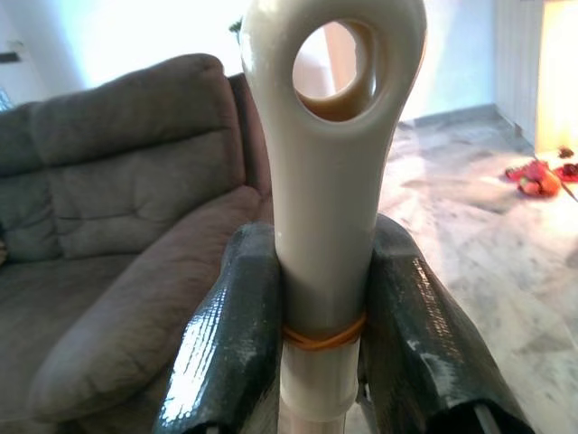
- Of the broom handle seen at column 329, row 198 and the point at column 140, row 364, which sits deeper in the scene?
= point at column 140, row 364
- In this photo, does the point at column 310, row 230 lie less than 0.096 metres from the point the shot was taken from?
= Yes
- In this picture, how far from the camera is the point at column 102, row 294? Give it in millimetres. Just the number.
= 919
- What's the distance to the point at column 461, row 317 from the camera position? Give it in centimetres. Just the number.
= 6.3
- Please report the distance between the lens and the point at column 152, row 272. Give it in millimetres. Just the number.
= 832
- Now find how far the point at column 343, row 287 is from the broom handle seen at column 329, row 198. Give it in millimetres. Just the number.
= 21
